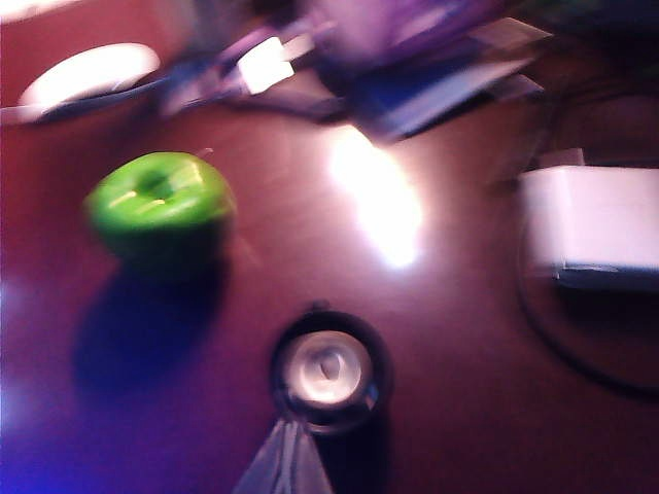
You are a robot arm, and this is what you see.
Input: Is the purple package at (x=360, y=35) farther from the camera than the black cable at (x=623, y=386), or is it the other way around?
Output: The more distant is the purple package.
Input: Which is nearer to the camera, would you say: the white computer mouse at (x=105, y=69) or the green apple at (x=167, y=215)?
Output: I'd say the green apple.
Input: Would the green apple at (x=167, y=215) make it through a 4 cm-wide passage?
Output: no
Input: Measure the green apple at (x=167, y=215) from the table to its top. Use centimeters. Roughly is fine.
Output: I'd say 7 cm.
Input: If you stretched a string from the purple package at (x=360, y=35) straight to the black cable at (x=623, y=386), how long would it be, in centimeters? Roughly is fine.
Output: Estimated: 31 cm.
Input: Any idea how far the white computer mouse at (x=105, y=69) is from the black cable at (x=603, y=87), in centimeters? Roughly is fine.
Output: Looks like 48 cm.
